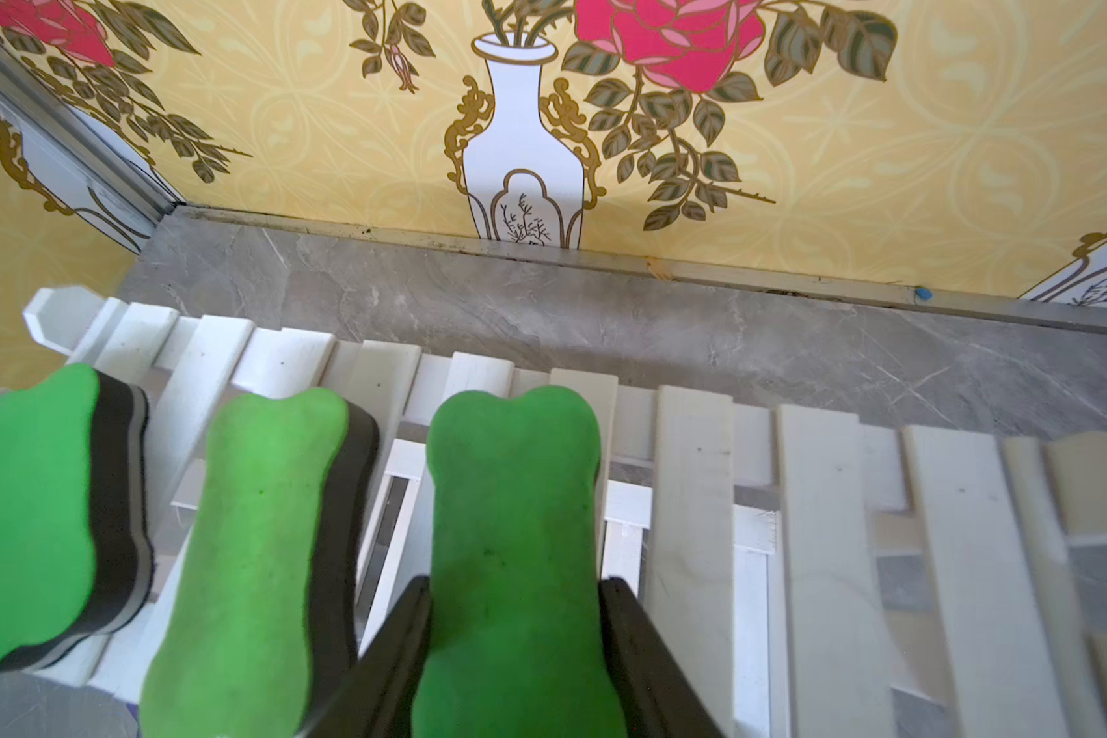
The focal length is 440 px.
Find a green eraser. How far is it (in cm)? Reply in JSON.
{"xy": [256, 658], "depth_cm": 9.0}
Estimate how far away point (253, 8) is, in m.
0.354
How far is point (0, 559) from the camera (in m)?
0.107
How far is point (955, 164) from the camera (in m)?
0.335
